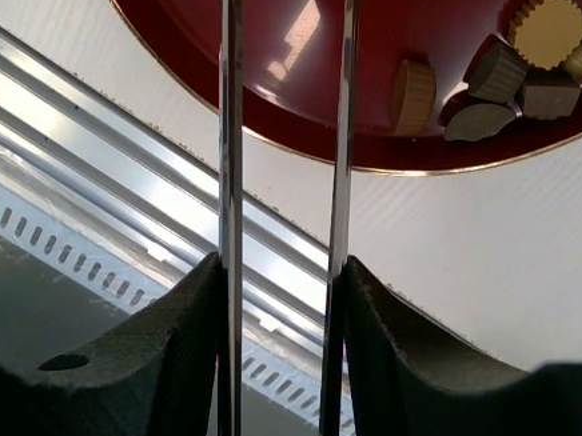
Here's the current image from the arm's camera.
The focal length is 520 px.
Is the spot at 343,26 or is the spot at 115,339 the farther one from the camera?
The spot at 343,26.

the spot at 14,127 or the spot at 3,248 nearer to camera
The spot at 14,127.

The spot at 51,195 is how far from the spot at 115,339?
~26.8 centimetres.

So how far away from us is the spot at 306,210 in this picture?
~30.4 centimetres.

